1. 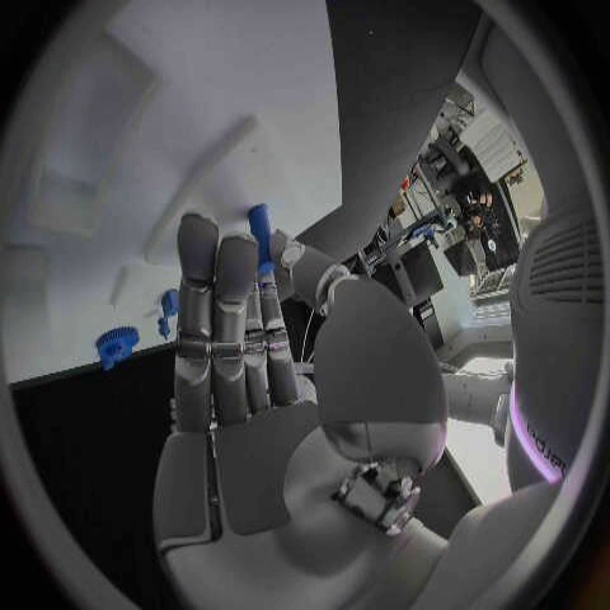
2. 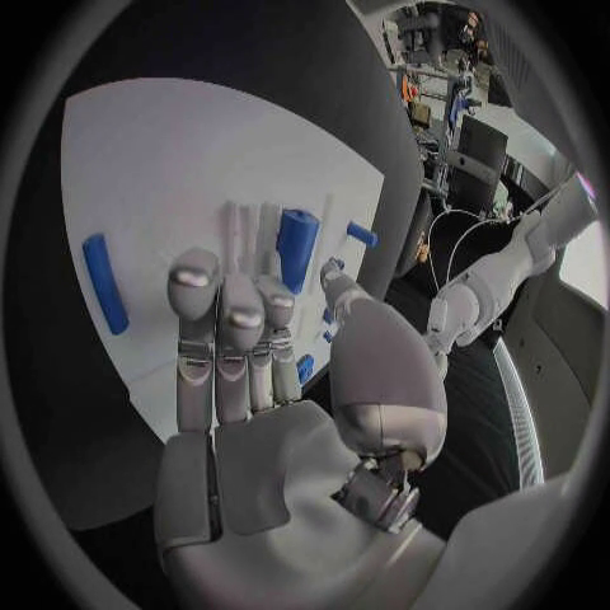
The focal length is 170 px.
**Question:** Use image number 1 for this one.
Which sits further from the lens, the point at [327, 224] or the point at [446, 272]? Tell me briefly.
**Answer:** The point at [446, 272], it's more distant.

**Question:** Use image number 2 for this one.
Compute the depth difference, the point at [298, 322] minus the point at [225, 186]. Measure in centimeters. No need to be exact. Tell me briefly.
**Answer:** Around 14 centimeters, I think.

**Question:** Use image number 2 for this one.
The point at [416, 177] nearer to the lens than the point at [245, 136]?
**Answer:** no

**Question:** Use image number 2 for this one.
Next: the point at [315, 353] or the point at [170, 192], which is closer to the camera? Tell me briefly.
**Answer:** The point at [170, 192] is closer.

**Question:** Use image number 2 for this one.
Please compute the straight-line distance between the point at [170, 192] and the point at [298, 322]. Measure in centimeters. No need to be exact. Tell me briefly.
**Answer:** Somewhere around 19 centimeters.

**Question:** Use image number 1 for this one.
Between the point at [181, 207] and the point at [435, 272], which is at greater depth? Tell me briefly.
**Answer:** The point at [435, 272] sits farther back.

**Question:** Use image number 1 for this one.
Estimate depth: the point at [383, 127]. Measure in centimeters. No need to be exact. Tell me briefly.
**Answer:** Estimated at 11 centimeters.

